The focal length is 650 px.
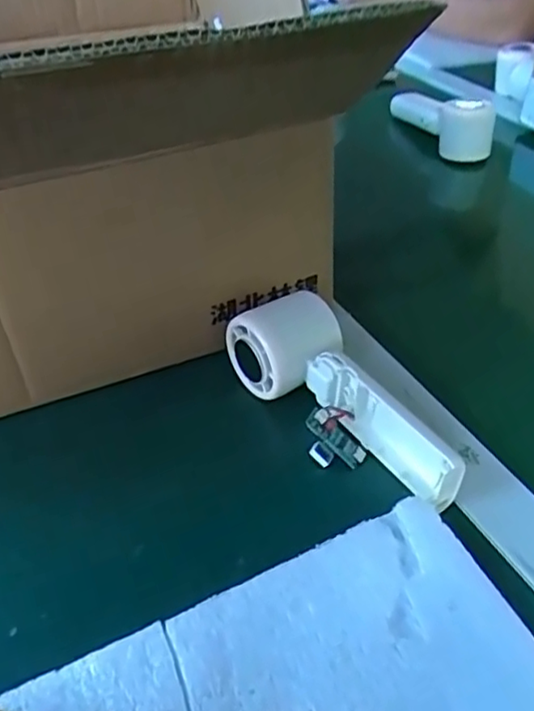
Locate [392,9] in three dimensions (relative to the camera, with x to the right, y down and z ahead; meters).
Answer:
(0.051, -0.142, 0.258)

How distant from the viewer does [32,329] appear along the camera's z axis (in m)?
0.379

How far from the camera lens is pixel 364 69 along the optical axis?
0.313m

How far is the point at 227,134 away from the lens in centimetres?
33.6

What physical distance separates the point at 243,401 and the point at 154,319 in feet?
0.259

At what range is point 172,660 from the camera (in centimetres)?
28.0

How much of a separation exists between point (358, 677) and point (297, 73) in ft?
0.870

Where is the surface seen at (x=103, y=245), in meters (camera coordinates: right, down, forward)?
(-0.090, -0.061, 0.358)

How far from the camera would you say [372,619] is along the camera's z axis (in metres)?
0.289

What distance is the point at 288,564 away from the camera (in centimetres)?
31.2

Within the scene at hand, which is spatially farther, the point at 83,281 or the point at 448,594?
the point at 83,281

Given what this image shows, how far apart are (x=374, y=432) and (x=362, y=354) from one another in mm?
61

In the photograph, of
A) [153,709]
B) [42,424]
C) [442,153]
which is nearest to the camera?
[153,709]

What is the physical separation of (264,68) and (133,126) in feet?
0.213

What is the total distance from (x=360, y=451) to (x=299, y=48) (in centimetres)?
21.8

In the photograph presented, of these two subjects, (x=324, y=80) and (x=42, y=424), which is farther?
(x=42, y=424)

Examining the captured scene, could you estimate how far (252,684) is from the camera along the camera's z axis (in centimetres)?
27.1

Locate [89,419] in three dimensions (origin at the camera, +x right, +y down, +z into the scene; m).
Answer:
(-0.113, 0.041, 0.417)

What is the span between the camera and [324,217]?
41.2 cm

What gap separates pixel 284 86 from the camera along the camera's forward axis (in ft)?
0.992

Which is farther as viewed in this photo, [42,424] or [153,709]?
[42,424]

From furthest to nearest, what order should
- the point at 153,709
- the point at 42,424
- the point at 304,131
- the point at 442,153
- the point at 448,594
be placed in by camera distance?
the point at 442,153 → the point at 42,424 → the point at 304,131 → the point at 448,594 → the point at 153,709

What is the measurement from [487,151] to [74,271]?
1.687 feet
